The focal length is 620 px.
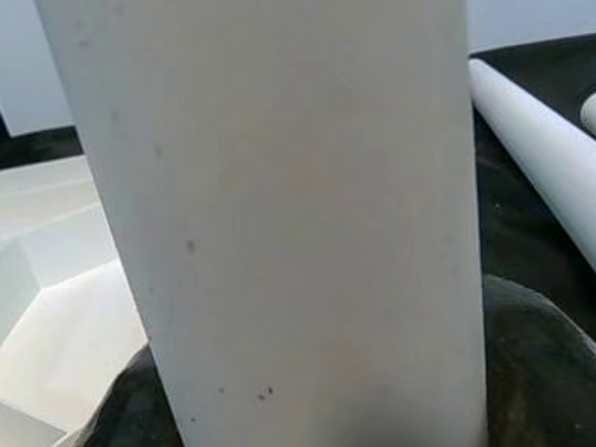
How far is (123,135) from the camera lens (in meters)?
0.054

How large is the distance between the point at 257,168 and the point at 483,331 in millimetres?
31

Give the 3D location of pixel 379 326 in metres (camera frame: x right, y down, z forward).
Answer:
(0.007, 0.009, 0.055)

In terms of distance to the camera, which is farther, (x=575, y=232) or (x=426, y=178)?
(x=575, y=232)

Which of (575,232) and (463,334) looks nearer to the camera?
(463,334)

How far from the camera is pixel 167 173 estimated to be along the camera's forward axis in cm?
5.3

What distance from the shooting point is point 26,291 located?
244 mm

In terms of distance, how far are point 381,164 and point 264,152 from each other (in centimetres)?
1.0

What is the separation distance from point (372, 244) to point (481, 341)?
0.019 meters

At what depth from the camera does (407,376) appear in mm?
57

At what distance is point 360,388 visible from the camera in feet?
0.184

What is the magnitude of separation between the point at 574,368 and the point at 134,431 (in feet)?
0.148

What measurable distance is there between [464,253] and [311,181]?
0.017 metres

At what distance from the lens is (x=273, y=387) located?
0.055 meters

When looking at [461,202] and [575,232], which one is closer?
[461,202]

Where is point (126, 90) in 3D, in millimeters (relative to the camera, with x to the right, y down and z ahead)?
(-15, -11, 52)

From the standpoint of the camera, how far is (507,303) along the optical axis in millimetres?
71

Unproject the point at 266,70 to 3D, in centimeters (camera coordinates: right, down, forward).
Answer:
(-0.3, -1.2, 5.0)

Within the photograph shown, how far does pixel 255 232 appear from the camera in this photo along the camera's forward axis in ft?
0.172

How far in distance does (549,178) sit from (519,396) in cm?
23.3

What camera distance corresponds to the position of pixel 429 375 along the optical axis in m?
0.058
